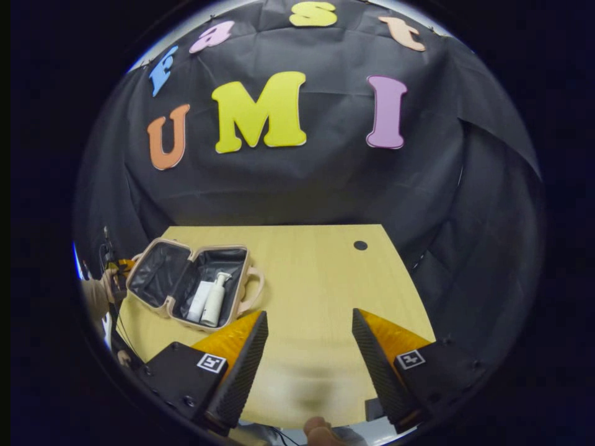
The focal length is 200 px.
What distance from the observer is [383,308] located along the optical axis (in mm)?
455

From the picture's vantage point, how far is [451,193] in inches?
26.76

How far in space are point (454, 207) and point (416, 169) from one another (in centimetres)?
33.0

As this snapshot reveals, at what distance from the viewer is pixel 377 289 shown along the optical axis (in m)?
0.514

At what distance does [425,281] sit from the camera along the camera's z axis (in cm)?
94.2

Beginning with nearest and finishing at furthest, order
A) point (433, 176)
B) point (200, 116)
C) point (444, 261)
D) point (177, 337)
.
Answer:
point (177, 337), point (200, 116), point (433, 176), point (444, 261)

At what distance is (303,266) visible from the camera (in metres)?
0.615

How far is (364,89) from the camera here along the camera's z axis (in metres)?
0.459

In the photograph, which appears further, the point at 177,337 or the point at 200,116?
the point at 200,116

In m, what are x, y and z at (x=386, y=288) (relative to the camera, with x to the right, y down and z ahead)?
(0.267, 0.225, 0.514)

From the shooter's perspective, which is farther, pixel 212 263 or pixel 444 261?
pixel 444 261

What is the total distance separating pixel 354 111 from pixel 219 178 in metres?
0.558

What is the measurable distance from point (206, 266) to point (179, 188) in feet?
1.338

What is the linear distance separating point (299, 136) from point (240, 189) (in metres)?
0.319

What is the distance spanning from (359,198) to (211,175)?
1.935 ft

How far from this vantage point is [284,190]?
0.718m

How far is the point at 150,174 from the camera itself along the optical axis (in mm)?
675

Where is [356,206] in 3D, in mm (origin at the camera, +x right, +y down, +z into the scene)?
(236, -75, 751)

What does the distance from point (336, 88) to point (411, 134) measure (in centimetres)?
32.6

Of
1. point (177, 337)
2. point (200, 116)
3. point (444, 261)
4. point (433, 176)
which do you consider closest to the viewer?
point (177, 337)

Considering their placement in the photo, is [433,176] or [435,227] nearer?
[433,176]

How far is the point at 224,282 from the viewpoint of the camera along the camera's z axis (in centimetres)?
54.4

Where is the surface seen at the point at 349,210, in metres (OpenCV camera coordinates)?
(0.208, -0.056, 0.765)
